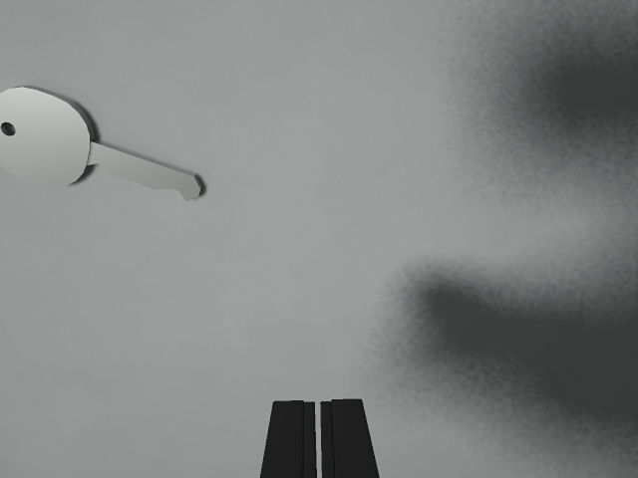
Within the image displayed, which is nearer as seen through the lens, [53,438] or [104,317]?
[104,317]

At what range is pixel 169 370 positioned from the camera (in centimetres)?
18.6

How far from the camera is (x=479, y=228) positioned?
6.47 inches

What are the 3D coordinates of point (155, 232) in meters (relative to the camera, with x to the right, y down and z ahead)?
(-0.054, -0.002, 0.160)

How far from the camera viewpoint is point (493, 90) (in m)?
0.14

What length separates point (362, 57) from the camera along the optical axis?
0.14 m

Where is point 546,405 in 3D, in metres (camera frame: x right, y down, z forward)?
(0.094, 0.069, 0.203)

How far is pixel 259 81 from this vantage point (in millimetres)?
140

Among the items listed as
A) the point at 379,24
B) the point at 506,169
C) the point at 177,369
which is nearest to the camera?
the point at 379,24

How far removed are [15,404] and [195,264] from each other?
97mm

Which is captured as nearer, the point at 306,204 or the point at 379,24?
the point at 379,24

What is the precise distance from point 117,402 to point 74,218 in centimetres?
7.9

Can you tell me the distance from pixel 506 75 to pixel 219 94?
83mm

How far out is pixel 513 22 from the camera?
0.14 meters

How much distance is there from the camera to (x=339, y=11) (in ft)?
0.43

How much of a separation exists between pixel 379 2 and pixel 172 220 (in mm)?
90

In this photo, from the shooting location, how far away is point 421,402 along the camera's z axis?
19.9 cm
